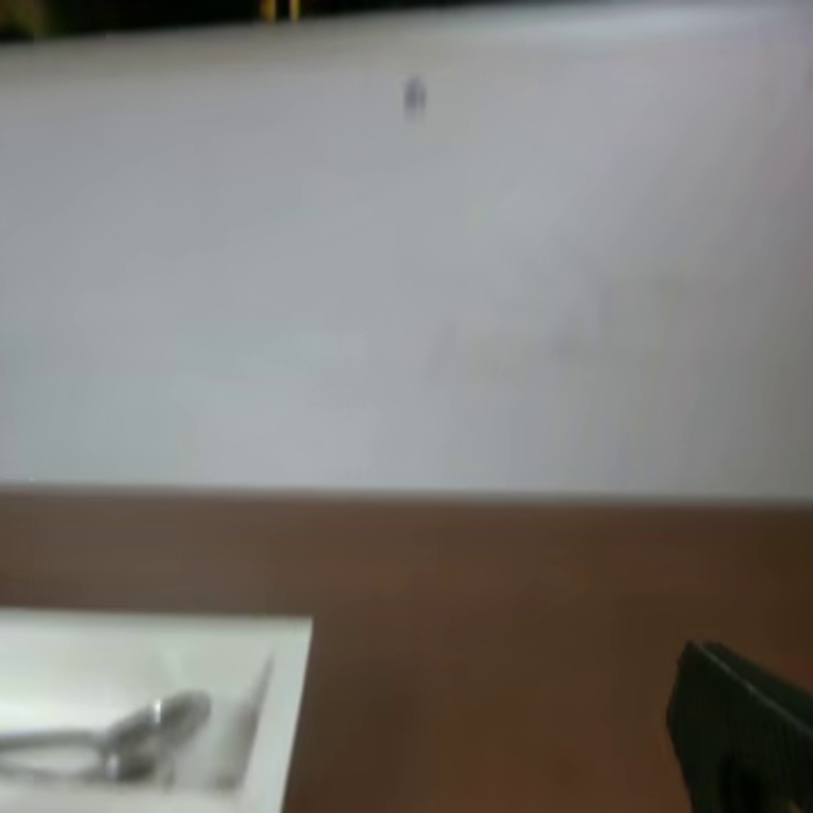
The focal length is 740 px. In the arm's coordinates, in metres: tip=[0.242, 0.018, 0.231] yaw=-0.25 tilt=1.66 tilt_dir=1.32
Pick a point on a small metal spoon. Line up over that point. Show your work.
Small metal spoon: at (138, 741)
Where the gripper would land: below the image
Gap right in the image ≈ -0.105 m
Gap up in the image ≈ 0.223 m
Image right, in the arm's axes = (cos(yaw), sin(yaw)) = (cos(-0.25), sin(-0.25)) = (0.969, -0.247)
Image up, in the arm's axes = (-sin(yaw), cos(yaw)) = (0.247, 0.969)
Move = gap right · image right + gap up · image up = -0.105 · (0.969, -0.247) + 0.223 · (0.247, 0.969) = (-0.047, 0.242) m
New position = tip + move = (0.242, 0.018) + (-0.047, 0.242) = (0.195, 0.260) m
Distance to move = √((-0.047)² + 0.242²) = 0.247 m
Lined up already (within 0.02 m)? 0.247 ≥ 0.02, so no
